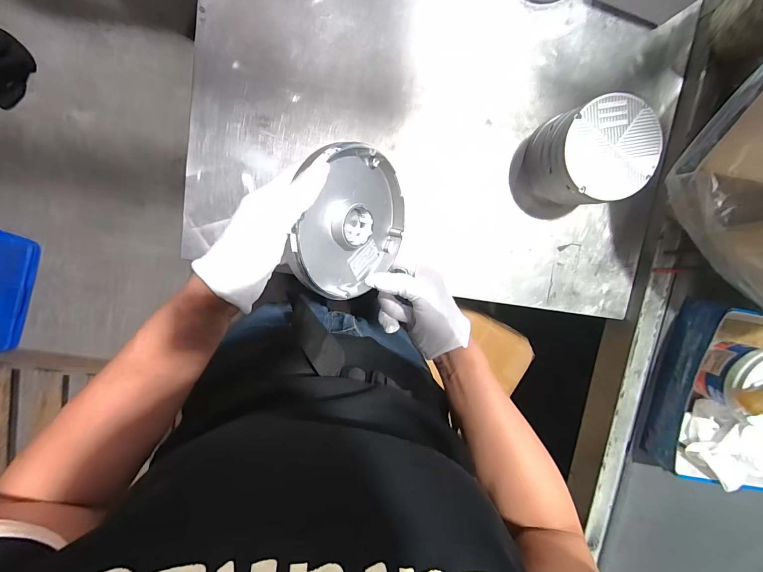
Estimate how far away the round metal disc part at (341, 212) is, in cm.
32.8
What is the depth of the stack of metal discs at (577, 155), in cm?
54.1
